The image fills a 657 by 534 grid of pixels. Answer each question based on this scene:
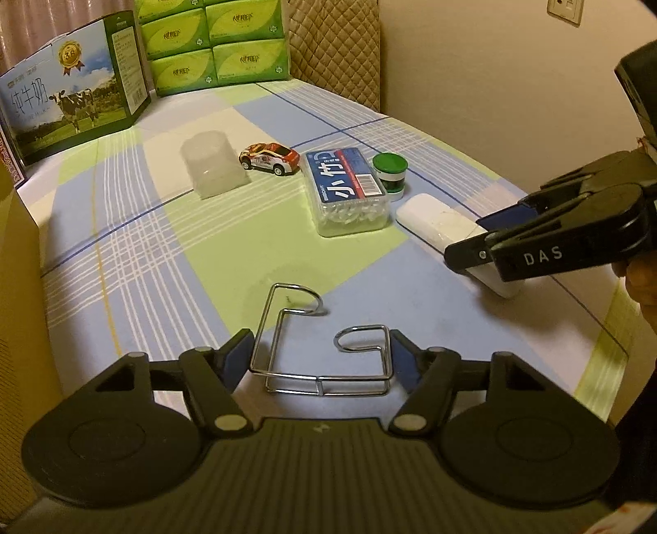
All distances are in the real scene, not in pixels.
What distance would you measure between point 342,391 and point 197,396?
0.340ft

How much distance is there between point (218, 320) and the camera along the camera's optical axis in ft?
0.611

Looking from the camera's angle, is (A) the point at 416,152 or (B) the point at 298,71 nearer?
(A) the point at 416,152

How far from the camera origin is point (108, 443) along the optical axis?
1.72 inches

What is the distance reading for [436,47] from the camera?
660 mm

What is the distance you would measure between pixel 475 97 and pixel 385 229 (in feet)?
2.277

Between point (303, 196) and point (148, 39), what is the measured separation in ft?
1.543

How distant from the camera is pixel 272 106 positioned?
16.07 inches

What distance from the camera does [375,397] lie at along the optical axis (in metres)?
0.154

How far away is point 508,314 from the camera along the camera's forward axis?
18.3 centimetres

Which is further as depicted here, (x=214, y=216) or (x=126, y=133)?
(x=126, y=133)

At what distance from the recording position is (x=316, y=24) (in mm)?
595

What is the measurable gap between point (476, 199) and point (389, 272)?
0.440 ft

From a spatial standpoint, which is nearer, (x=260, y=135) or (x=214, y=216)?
(x=214, y=216)

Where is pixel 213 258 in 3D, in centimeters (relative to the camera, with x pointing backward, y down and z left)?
(-22.0, -0.1, 8.0)

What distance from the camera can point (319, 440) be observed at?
2.19 inches

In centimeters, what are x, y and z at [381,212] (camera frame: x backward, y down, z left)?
(-22.5, -3.6, -4.5)
